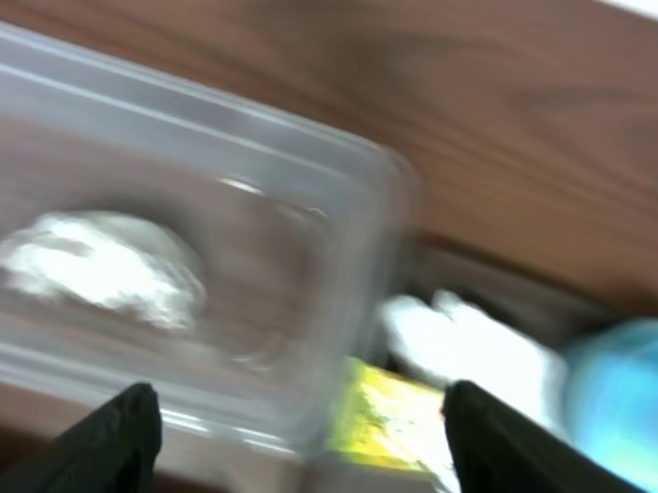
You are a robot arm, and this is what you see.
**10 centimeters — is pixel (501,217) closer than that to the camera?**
Nope

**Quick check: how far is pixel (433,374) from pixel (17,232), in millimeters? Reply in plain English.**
The distance of pixel (433,374) from pixel (17,232) is about 258 millimeters.

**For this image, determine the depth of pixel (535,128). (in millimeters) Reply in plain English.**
In this image, the depth of pixel (535,128) is roughly 318 millimeters.

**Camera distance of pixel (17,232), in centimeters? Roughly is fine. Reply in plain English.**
The z-distance from the camera to pixel (17,232) is 25 centimeters.

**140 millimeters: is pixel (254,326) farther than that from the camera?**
Yep

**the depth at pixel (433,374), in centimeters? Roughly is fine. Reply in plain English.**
In this image, the depth of pixel (433,374) is roughly 26 centimeters.

